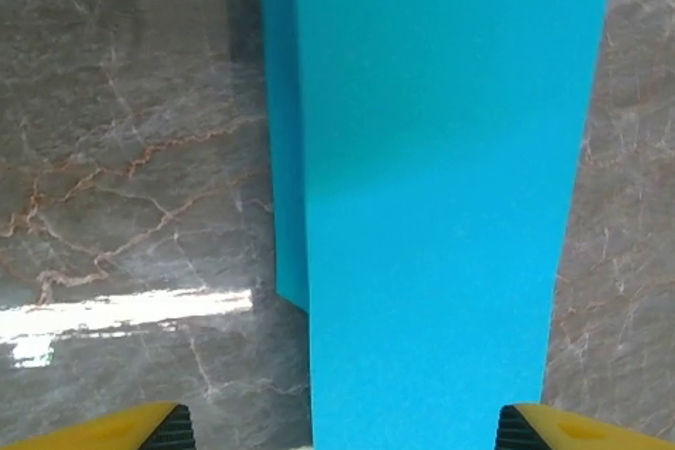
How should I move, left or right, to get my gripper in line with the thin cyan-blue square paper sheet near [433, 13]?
Right.
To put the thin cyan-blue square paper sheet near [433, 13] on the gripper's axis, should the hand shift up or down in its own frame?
Up.
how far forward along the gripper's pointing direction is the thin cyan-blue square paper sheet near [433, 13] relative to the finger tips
Approx. 60 mm.
